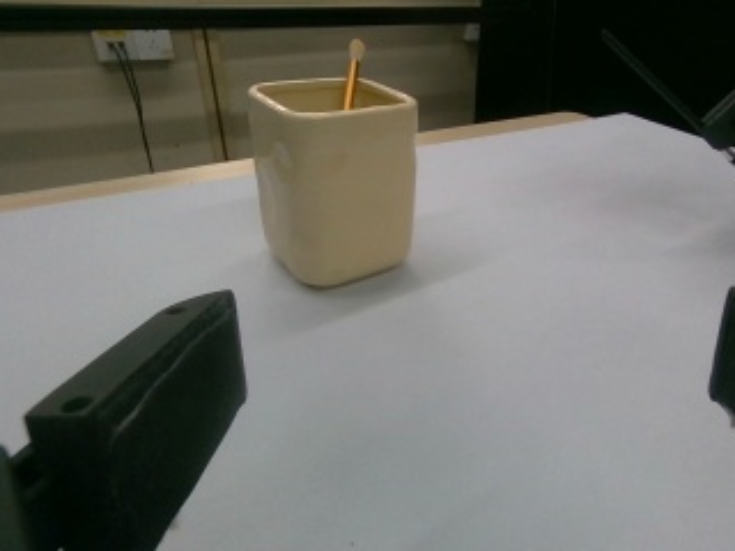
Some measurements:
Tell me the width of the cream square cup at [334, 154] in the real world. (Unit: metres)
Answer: about 0.096 m
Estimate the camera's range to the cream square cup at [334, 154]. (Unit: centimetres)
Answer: about 26.4 cm
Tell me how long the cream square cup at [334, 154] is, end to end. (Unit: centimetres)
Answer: about 13.7 cm
